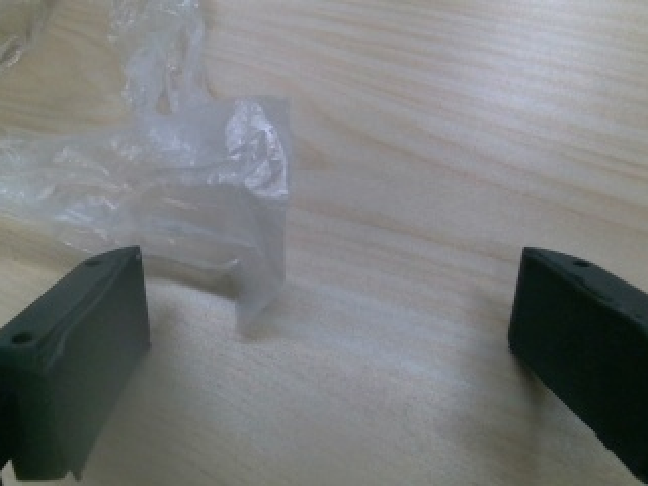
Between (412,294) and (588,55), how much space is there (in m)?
0.116

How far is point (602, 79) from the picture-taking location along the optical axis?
0.161 meters

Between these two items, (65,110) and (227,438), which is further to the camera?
(65,110)

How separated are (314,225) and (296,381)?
0.045 m

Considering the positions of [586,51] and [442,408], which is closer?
[442,408]

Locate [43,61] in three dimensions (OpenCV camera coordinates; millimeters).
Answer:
(-110, -71, 163)

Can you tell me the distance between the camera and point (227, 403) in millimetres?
110

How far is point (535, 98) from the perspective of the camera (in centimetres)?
15.6

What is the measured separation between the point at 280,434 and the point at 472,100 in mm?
123

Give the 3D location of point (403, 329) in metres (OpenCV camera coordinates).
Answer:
(0.021, 0.023, 0.120)

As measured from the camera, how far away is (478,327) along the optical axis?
0.122 m

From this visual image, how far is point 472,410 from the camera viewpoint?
0.113 meters

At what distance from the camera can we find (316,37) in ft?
0.545

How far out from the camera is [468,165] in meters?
0.143

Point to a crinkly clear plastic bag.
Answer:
[167, 193]

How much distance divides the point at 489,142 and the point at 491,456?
9.3 cm

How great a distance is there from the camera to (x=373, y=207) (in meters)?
0.136
